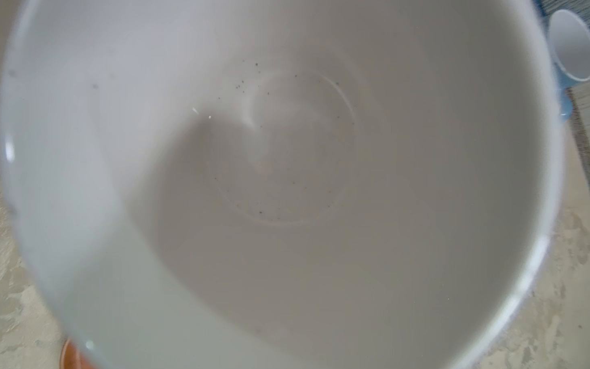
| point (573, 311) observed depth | 17 inches |
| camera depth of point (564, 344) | 17 inches |
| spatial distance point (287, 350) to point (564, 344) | 22 inches |
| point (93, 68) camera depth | 2 inches |
